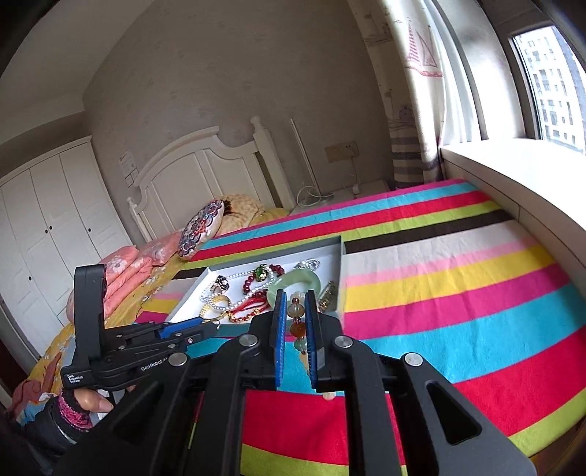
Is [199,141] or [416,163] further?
[199,141]

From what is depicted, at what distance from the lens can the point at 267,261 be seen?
42.1 cm

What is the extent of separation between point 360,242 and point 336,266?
0.076 meters

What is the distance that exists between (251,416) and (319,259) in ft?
0.886

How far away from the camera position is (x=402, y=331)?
20.4 centimetres

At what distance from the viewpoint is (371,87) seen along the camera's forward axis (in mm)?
910

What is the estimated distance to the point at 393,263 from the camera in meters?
0.306

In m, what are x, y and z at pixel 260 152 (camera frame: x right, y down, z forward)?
(-0.192, -0.506, 1.204)

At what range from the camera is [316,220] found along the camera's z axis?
1.824ft

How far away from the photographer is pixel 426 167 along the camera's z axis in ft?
1.944

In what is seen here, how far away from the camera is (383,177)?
1137 mm

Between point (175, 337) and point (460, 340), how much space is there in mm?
279

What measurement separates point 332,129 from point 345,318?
108.7 cm

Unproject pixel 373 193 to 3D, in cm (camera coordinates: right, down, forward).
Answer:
(36.7, -22.6, 99.6)

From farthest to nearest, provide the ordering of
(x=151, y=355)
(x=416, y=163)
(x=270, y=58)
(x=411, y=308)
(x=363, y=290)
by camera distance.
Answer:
1. (x=270, y=58)
2. (x=416, y=163)
3. (x=363, y=290)
4. (x=411, y=308)
5. (x=151, y=355)

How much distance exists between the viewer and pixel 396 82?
63.7 centimetres

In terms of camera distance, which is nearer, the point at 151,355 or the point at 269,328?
the point at 269,328
